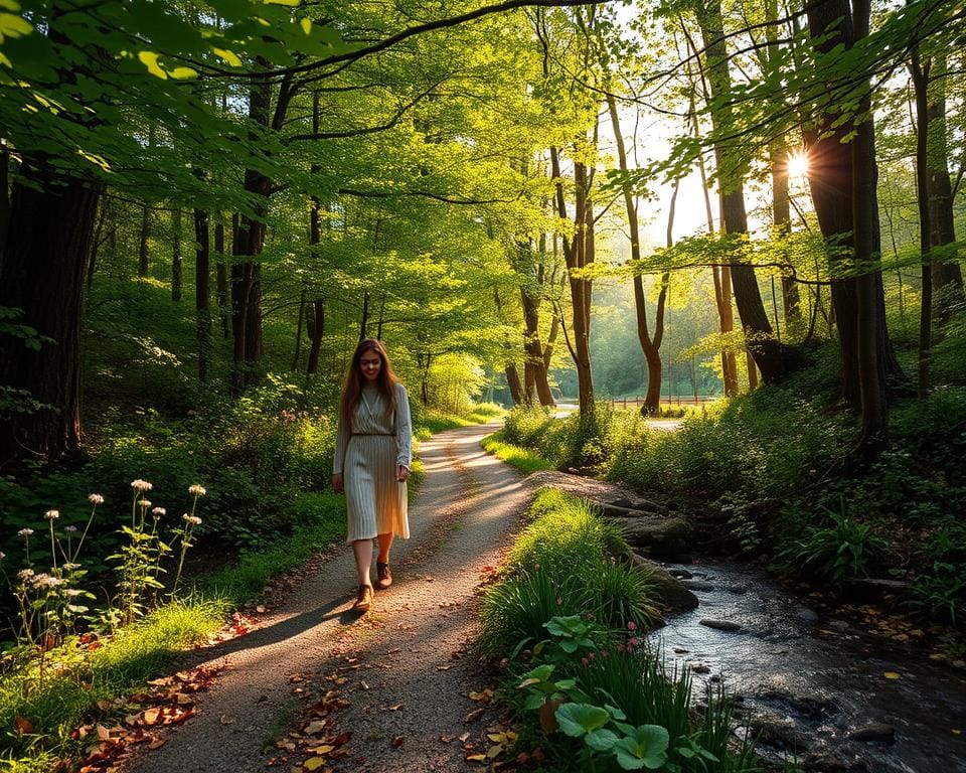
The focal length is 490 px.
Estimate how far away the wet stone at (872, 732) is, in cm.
304.1
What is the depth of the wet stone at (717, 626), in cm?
453.5
